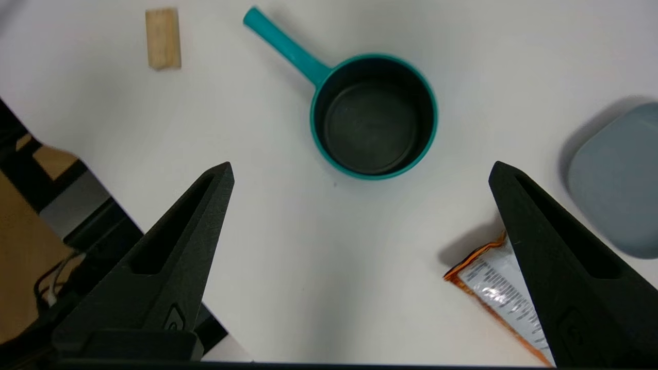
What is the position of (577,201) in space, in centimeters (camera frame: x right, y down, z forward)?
(25.7, 1.7, 34.1)

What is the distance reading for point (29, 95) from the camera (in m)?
0.384

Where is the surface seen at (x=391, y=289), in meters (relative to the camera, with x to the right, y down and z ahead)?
(0.066, 0.112, 0.354)

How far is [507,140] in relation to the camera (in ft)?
1.149

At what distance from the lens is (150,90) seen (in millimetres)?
375

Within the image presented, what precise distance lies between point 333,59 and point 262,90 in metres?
0.085

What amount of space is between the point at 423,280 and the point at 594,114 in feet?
0.819

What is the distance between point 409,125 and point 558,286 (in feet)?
0.952

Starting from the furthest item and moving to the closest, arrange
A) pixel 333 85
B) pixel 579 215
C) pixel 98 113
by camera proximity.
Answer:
1. pixel 98 113
2. pixel 579 215
3. pixel 333 85

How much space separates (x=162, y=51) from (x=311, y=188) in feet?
0.710

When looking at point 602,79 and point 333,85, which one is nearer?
point 333,85

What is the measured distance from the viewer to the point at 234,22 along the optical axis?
371 mm

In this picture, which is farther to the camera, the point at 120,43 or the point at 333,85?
the point at 120,43

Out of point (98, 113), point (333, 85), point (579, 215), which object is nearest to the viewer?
point (333, 85)

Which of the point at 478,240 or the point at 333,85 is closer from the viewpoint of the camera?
the point at 333,85

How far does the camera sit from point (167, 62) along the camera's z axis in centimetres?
35.8

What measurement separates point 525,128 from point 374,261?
0.697ft

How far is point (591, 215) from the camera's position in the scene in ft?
1.107

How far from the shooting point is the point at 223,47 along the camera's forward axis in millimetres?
371

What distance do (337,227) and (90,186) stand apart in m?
0.399

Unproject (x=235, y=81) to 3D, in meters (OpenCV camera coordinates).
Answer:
(-0.103, -0.114, 0.369)

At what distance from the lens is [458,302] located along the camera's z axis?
1.148 feet

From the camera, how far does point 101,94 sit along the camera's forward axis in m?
0.378
